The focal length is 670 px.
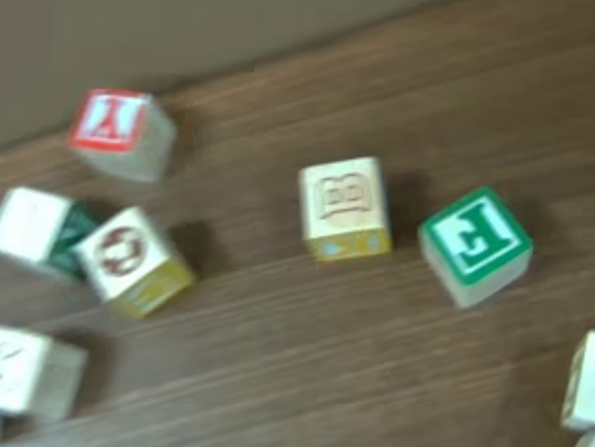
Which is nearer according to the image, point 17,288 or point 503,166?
point 503,166

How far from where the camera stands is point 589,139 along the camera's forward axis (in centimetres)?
28.3

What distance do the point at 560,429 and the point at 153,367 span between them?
16.6cm

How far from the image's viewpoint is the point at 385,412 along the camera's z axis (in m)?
0.260

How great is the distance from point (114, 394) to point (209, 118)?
0.137 m

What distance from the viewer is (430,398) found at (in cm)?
25.8

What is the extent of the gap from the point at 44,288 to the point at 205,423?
0.345 ft

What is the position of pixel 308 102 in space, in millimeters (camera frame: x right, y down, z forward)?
(6, -57, 322)

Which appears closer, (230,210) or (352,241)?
(352,241)

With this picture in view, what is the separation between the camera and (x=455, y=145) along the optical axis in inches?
11.65

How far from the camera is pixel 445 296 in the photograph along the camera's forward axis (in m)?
0.272

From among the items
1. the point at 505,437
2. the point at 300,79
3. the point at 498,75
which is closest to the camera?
the point at 505,437

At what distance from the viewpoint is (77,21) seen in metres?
0.293

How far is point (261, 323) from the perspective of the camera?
0.935 feet

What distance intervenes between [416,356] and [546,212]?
0.265 ft

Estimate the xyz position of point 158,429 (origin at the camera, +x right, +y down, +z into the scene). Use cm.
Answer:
(-5.8, 8.6, 27.8)

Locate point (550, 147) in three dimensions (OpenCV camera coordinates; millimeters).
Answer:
(109, -32, 285)

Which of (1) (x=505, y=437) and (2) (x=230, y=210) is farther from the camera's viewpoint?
(2) (x=230, y=210)

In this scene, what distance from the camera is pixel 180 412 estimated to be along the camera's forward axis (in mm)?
278

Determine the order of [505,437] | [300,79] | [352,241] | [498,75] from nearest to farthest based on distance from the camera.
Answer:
[505,437]
[352,241]
[498,75]
[300,79]

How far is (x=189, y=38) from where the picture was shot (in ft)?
1.042

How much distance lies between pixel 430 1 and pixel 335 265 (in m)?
0.140

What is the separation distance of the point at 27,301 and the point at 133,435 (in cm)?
8.6
